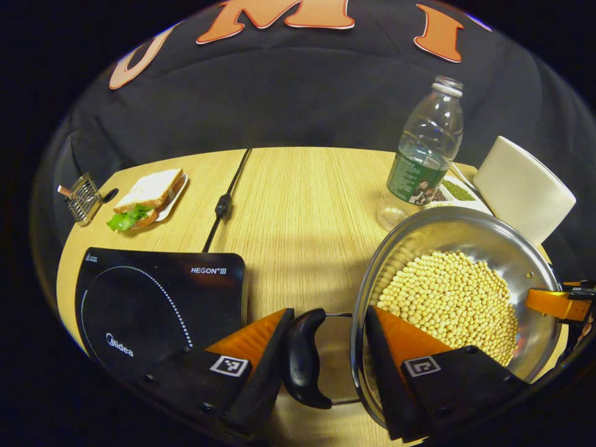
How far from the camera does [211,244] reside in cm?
24.1

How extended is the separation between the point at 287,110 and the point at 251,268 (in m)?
0.417

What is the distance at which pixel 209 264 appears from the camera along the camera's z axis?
163 mm

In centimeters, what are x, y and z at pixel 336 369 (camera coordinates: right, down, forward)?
(2.9, 15.3, 13.3)

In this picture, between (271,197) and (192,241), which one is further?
(271,197)

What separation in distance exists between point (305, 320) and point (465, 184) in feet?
1.566

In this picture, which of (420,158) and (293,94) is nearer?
(420,158)

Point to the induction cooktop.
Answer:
[159, 304]

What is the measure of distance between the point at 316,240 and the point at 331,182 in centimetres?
14.4

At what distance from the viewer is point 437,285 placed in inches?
6.38

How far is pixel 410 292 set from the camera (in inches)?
6.38

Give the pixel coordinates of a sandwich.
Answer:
[147, 198]

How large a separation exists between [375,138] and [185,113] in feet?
1.729

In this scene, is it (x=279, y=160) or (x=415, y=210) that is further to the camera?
(x=279, y=160)

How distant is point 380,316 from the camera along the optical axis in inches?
4.53

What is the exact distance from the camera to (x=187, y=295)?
0.452 ft

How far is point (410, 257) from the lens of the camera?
0.178 meters

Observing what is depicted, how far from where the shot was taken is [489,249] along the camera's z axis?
0.521ft

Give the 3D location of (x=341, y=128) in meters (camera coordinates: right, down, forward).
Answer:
(0.102, -0.275, 0.444)
